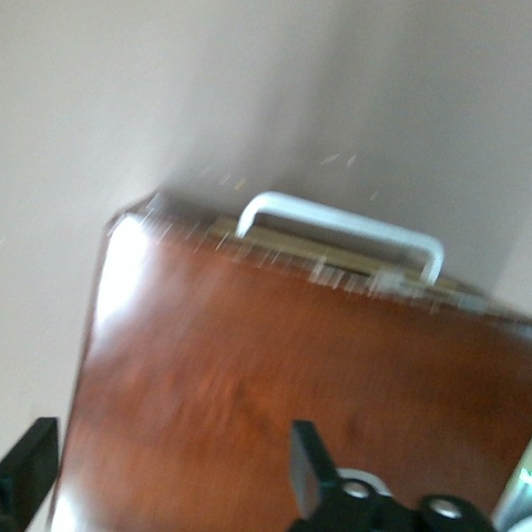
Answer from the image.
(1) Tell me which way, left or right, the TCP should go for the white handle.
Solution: Right.
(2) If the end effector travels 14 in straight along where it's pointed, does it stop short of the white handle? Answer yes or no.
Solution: No.
